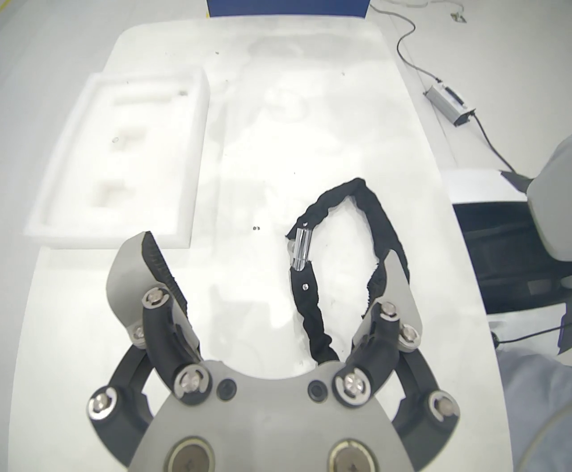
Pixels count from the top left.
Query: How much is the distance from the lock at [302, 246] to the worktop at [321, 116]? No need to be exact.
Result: 0.25 m
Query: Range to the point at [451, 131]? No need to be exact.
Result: 1.16 m
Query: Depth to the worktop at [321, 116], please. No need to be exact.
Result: 0.36 m
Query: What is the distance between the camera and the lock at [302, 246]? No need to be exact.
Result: 0.25 m
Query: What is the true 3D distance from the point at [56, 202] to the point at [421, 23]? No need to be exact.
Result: 2.57 m
